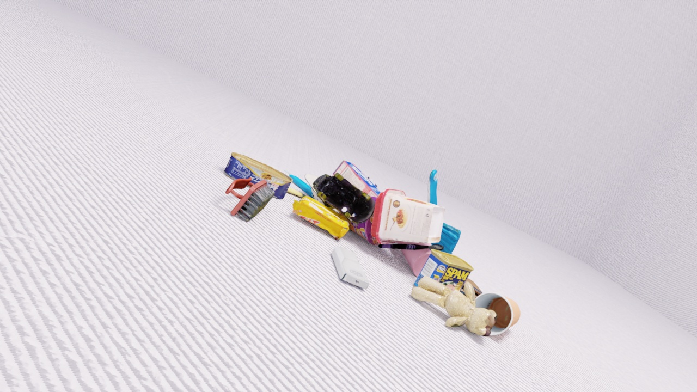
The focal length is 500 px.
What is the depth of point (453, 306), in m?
0.869
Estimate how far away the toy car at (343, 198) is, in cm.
108.7
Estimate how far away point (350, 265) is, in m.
0.866
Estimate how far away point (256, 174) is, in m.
1.096
